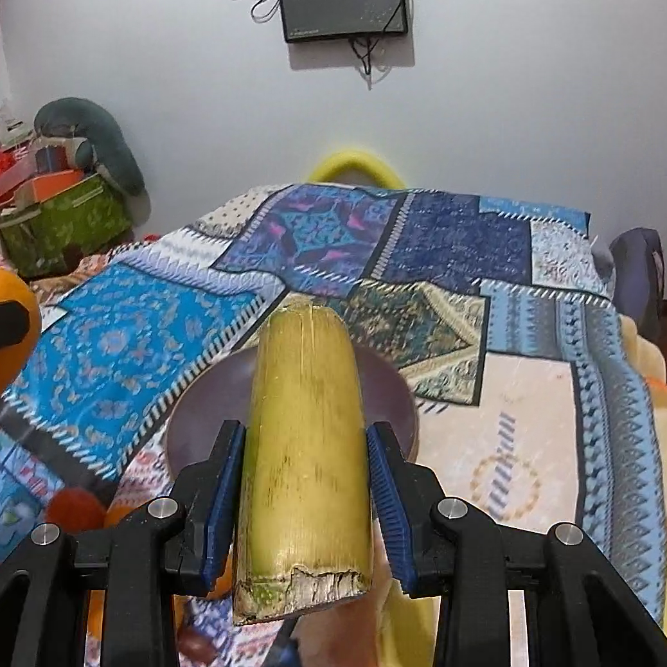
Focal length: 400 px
Is the breadth of the yellow-green cut stalk smaller than 2 cm? True or false?
Answer:
False.
Determine whether the yellow-green cut stalk or the round purple plate is closer to the camera. Tell me briefly.
Answer:
The closer one is the yellow-green cut stalk.
Checking: how far is the round purple plate near [395, 407] from the yellow-green cut stalk near [305, 458]? Round it. Tell me briefly.
Answer:
Roughly 21 cm in a straight line.
